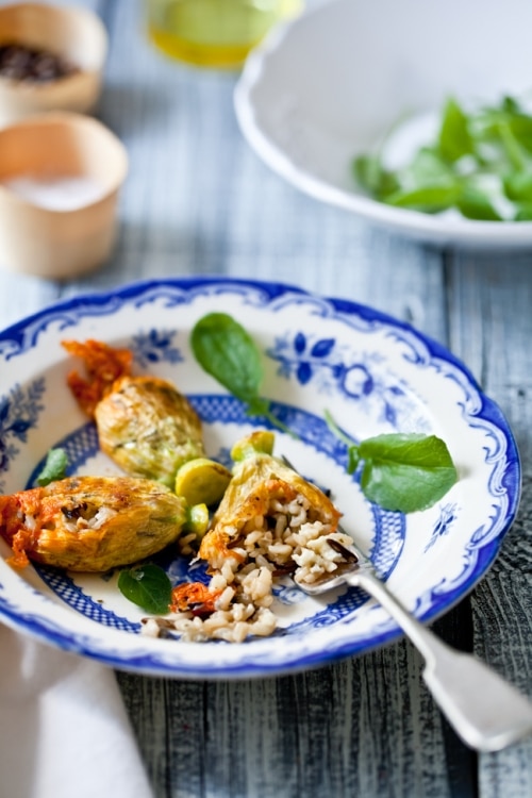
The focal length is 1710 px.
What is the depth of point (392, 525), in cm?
72.4
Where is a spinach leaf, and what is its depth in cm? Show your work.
Pixel: (400, 468)
Endpoints: (326, 420), (451, 485)
Apparent size = sqrt((451 - 326)**2 + (485 - 420)**2) = 141 px
Physical size ~ 6.0 cm
Distance from the camera = focal length * physical size / apparent size = 1710 * 6.0 / 141 = 72.8 cm
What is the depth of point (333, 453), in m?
0.77
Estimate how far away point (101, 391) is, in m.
0.78
